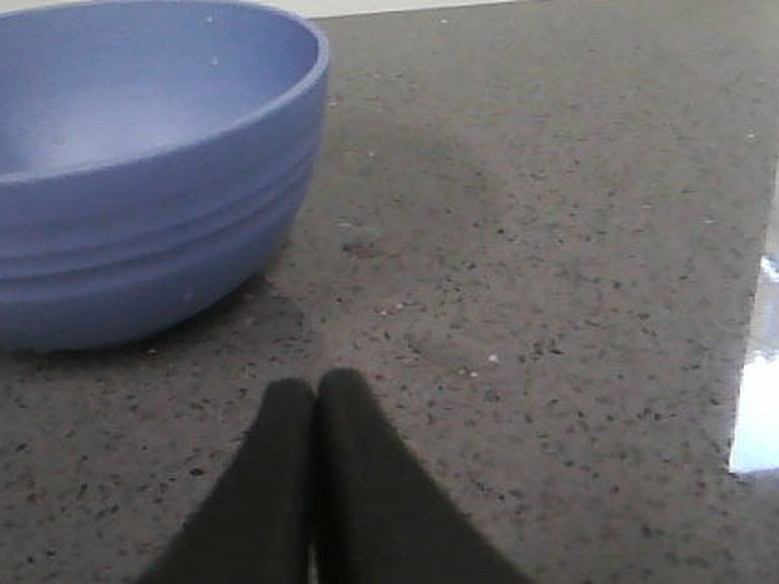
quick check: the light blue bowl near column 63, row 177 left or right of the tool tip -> left
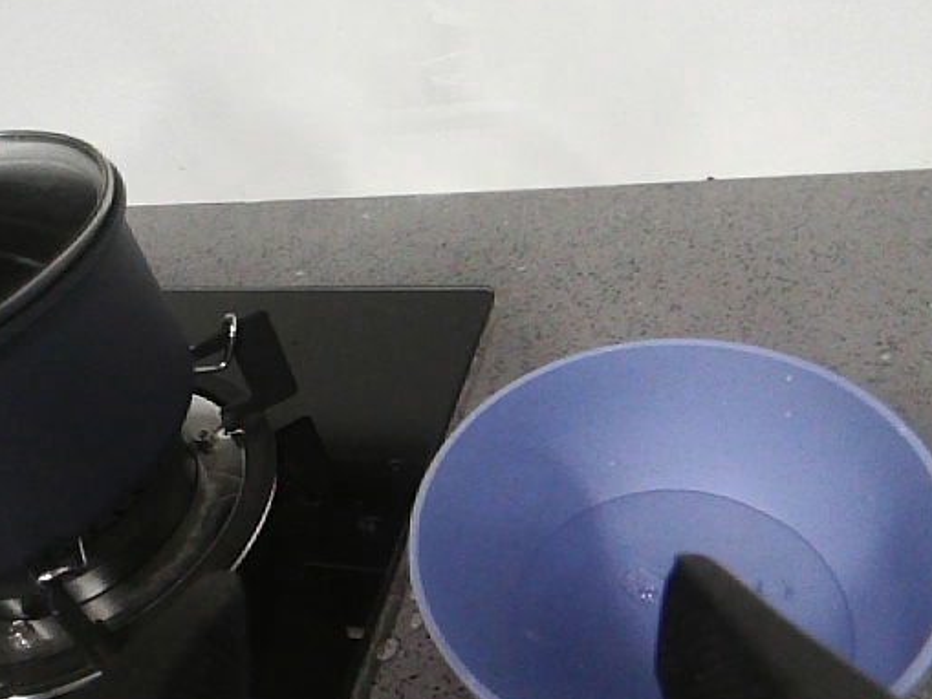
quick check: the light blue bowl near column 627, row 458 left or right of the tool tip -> right
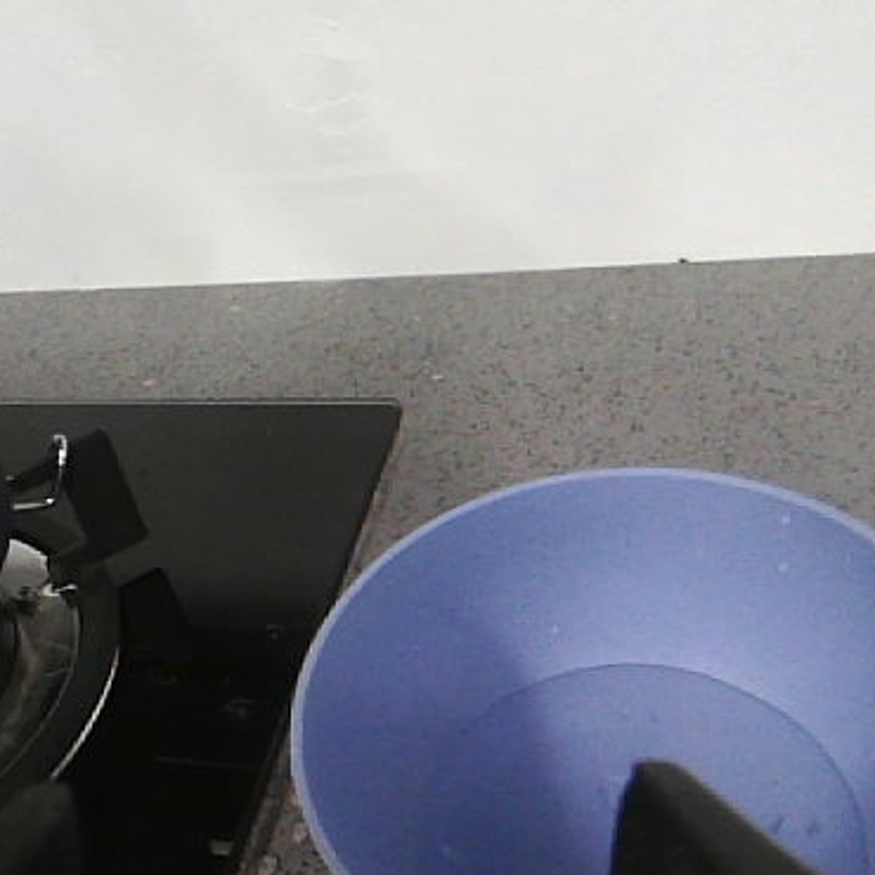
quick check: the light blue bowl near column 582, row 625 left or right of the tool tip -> right
